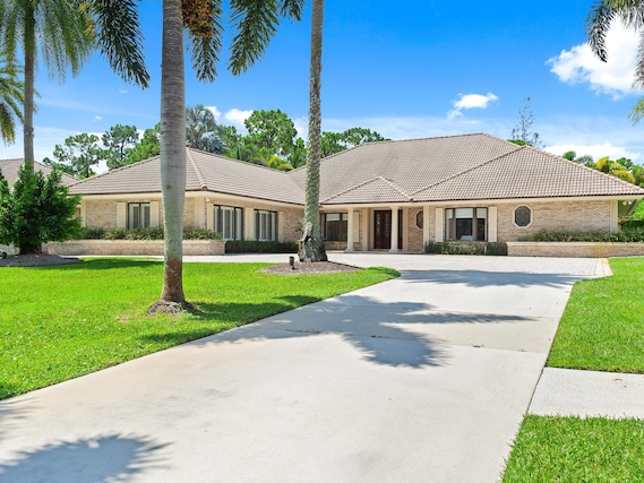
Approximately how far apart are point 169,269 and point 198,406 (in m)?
5.37

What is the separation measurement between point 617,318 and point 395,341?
3.77 meters

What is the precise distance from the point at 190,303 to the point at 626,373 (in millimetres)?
7088

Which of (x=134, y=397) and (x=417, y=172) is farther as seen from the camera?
(x=417, y=172)

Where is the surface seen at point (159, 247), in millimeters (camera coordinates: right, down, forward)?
(-8641, 300, 27817)

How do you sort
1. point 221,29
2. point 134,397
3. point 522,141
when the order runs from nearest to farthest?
point 134,397, point 221,29, point 522,141

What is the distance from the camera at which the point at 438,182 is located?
3082cm

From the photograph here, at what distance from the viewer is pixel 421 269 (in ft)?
57.7

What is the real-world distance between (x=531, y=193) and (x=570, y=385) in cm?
2346

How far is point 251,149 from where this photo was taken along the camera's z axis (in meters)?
64.3

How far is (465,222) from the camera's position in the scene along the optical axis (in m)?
29.1

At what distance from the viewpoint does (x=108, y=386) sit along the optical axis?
16.5 feet

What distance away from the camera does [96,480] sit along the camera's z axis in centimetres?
318

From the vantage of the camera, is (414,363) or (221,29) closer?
(414,363)

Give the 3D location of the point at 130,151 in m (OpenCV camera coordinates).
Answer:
(-27.93, -13.22, 76.60)

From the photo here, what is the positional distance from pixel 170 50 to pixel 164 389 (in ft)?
22.5

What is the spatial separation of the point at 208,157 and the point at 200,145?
21854 millimetres

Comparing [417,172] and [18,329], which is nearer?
[18,329]

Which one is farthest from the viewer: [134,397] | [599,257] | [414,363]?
[599,257]

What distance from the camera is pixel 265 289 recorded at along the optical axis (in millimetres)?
12347

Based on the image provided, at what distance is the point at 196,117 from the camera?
55333mm

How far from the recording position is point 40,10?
21.6 m

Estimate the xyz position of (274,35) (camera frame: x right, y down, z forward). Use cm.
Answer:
(-134, -582, 1484)
